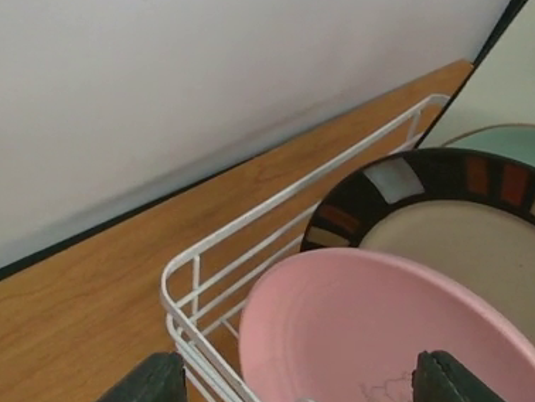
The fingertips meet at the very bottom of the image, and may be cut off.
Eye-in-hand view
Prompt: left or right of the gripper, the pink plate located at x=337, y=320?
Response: right

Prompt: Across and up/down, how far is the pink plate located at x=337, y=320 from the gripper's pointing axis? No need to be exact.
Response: right by 0.02 m; down by 0.12 m

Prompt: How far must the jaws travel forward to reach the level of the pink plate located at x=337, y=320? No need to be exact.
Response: approx. 0.16 m

